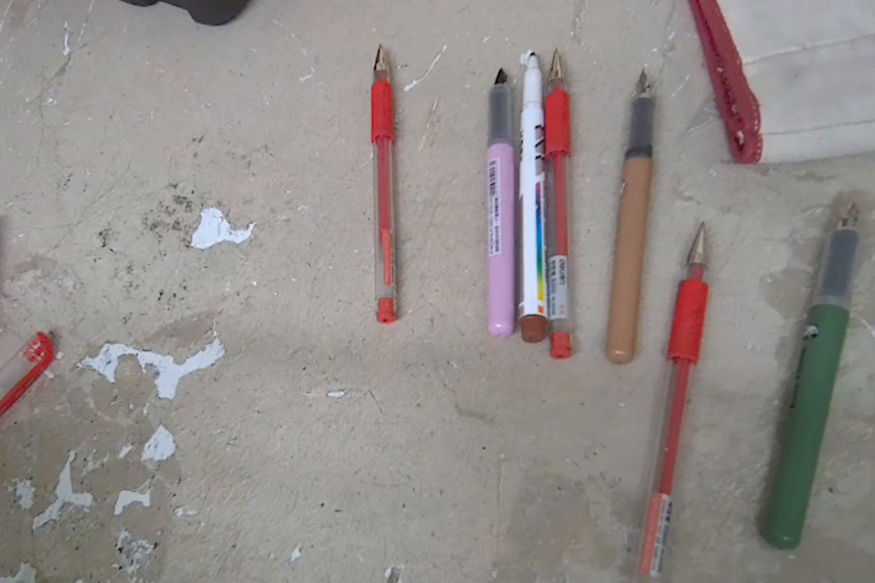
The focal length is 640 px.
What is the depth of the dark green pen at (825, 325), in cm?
22.4
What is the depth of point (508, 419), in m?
0.239
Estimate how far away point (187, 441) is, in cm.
26.5
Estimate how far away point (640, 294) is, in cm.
24.5
